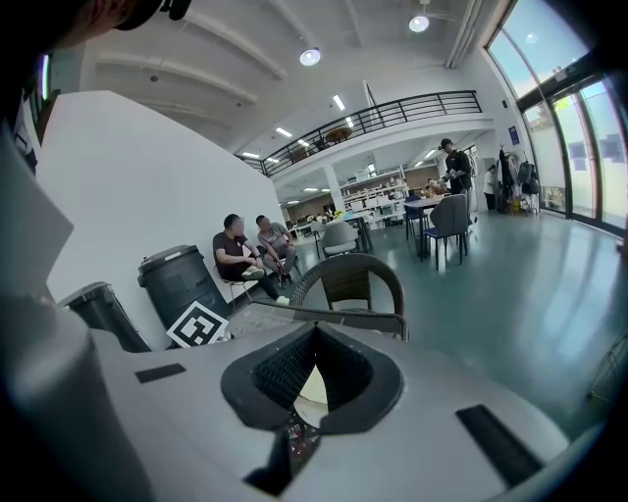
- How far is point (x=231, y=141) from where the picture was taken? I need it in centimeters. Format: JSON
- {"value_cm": 442.1}
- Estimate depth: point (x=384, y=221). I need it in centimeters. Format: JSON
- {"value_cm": 417.3}
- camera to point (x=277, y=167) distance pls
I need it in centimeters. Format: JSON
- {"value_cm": 467.4}
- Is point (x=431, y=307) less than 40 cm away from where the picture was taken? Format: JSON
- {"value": false}
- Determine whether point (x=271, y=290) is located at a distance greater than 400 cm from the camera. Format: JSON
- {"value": false}
